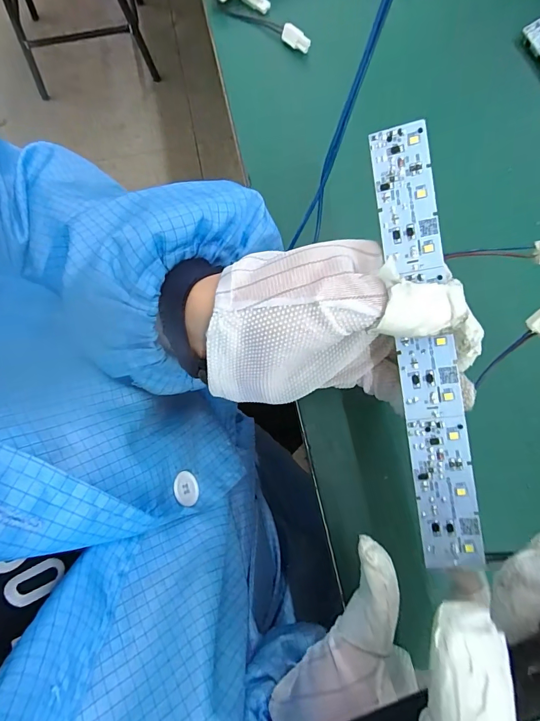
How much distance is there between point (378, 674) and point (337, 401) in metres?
0.131

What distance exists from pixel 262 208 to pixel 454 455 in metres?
0.161

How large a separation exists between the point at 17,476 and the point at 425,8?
451 millimetres

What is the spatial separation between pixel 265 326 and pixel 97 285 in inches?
3.11

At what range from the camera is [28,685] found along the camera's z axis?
127 millimetres

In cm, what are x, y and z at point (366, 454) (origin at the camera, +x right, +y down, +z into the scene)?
(5.8, 5.6, 23.6)

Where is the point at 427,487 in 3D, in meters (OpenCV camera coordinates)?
(0.069, 0.055, 0.173)

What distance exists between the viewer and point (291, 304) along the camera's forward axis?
6.26 inches

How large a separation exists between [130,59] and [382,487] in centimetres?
160.7

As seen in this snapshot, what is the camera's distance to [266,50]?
327 millimetres

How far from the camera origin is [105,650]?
0.167m

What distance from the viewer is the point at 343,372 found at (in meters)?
0.203

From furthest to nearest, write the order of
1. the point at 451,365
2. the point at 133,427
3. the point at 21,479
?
the point at 133,427 → the point at 451,365 → the point at 21,479

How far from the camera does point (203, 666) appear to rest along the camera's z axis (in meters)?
0.168

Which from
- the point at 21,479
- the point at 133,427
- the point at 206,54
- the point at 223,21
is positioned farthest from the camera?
the point at 206,54

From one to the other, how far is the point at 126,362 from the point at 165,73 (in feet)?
5.629

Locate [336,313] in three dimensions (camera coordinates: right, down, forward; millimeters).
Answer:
(26, -19, 156)

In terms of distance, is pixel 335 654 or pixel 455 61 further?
pixel 455 61

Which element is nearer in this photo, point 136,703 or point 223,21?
point 136,703

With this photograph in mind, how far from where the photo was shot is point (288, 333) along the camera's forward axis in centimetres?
16.3

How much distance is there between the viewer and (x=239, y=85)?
35.0cm

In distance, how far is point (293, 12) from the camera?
32.7 cm
